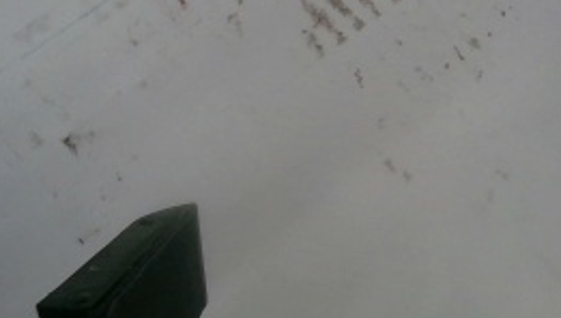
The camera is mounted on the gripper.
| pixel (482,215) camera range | 22.5 cm |
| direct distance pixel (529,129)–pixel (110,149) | 20.4 cm |
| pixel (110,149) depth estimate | 21.8 cm |
